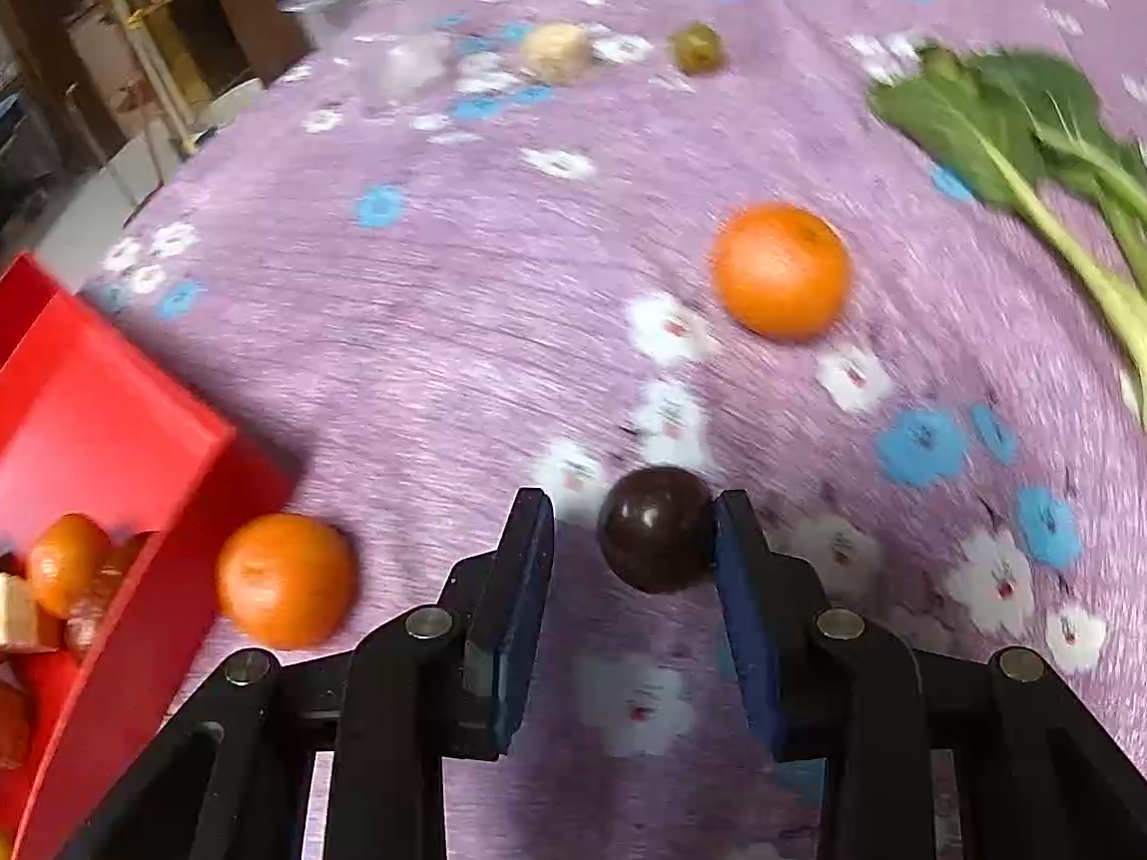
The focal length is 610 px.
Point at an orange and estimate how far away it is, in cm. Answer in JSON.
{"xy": [782, 268], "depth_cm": 14.1}
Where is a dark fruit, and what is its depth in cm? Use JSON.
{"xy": [654, 530], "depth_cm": 11.5}
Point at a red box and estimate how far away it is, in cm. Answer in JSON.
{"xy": [105, 453], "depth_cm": 15.8}
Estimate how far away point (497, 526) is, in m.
0.136
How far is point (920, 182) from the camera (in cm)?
18.8
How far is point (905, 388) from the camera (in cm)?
14.2
